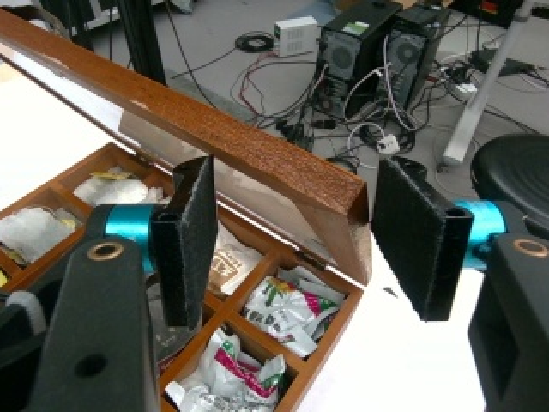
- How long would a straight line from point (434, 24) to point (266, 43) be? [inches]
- That's roughly 35.8 inches.
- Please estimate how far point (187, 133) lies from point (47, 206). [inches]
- Estimated: 9.0 inches.
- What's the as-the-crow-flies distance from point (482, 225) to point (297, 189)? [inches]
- I'd say 1.9 inches.
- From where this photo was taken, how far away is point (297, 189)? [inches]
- The depth is 4.3 inches.
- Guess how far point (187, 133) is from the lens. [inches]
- I'd estimate 5.1 inches.
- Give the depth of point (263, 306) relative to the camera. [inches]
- The camera is 9.6 inches from point (263, 306).
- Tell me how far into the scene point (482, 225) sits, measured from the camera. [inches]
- It's 3.4 inches away.
